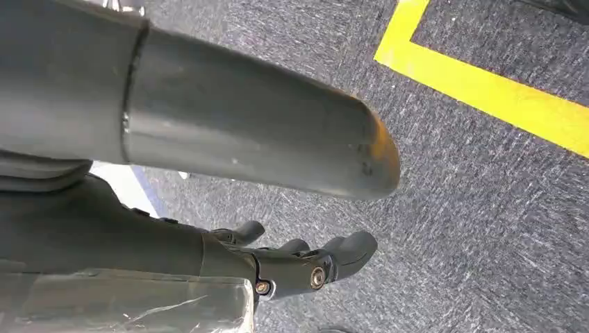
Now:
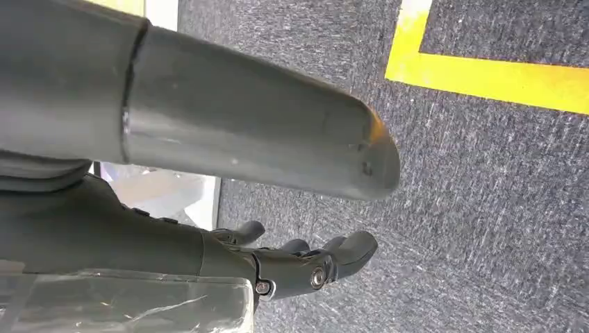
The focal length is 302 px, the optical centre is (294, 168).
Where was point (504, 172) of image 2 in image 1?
[455, 170]
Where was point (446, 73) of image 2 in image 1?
[429, 67]
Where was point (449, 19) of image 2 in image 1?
[444, 14]
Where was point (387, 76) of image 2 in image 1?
[376, 58]
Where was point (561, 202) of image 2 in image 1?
[493, 205]
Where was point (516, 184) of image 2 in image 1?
[462, 182]
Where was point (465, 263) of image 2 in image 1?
[404, 242]
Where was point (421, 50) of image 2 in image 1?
[412, 40]
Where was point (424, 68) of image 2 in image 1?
[410, 58]
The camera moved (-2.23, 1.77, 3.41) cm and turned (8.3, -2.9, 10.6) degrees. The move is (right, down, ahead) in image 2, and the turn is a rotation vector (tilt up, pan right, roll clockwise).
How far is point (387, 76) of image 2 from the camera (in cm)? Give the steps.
Same point in image 1: (376, 58)
Lens distortion: small
Without the rotation = (376, 58) rotated by (-8.3, 2.9, -10.6) degrees = (371, 90)
Shift in x = 371 - 387 = -16 px
Pixels from centre = 371 - 294 = 77 px
Depth = (focal length × move right - pixels from centre × move ahead) / shift = (302 × (-2.23) - 77 × 3.41) / (-16) = (-673.46 - 262.57) / (-16) = -936.03 / (-16) = 58.5 cm
